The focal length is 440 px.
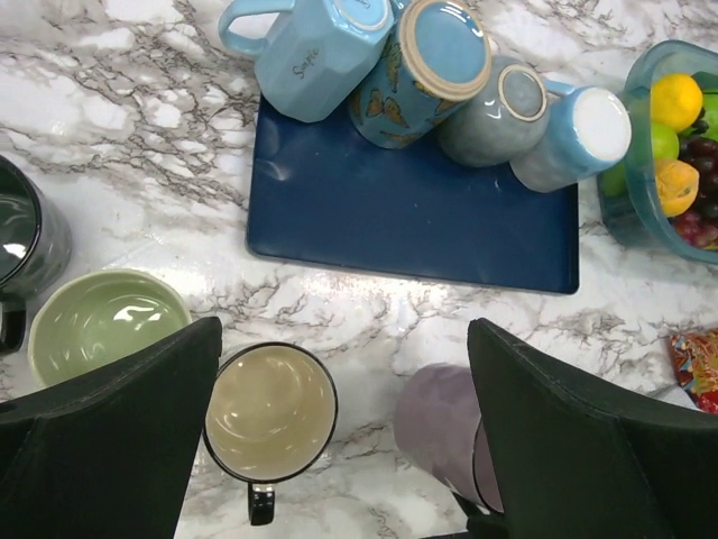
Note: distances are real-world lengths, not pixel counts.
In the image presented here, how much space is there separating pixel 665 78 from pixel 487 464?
50.4 cm

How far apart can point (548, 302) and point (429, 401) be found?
0.786ft

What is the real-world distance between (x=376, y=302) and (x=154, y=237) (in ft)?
0.649

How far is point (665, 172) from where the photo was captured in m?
0.447

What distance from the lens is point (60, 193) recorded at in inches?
12.99

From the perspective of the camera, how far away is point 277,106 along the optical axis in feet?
1.230

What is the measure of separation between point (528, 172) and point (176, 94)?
35.2 cm

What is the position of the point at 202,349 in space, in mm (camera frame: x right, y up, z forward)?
(-49, -23, 134)

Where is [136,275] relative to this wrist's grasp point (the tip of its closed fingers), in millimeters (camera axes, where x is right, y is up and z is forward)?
(-130, 18, 114)

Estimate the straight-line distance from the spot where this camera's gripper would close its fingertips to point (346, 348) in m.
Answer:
0.251

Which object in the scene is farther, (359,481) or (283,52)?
(359,481)

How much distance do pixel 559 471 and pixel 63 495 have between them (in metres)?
0.088

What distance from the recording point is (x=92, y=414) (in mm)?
80

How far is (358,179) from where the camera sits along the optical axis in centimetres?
41.8

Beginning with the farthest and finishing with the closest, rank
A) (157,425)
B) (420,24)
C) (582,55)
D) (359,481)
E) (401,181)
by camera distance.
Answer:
(582,55)
(401,181)
(359,481)
(420,24)
(157,425)

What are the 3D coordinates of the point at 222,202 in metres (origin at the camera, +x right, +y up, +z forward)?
(-0.118, 0.061, 0.372)

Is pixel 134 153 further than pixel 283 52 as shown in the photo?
Yes

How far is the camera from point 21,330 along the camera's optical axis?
281 mm

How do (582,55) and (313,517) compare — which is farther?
(582,55)

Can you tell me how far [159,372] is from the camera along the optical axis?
0.106m

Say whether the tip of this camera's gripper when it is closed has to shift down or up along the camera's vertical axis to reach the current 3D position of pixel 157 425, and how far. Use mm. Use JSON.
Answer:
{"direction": "down", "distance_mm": 17}

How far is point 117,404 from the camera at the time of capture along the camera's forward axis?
88mm

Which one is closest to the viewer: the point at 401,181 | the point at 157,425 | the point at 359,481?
the point at 157,425

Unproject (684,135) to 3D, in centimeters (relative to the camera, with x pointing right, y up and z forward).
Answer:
(38.6, 16.7, 51.9)

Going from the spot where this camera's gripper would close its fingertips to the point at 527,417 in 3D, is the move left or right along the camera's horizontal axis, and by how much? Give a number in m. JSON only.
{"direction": "right", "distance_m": 0.044}

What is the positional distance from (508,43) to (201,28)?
13.41 inches

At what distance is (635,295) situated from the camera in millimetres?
533
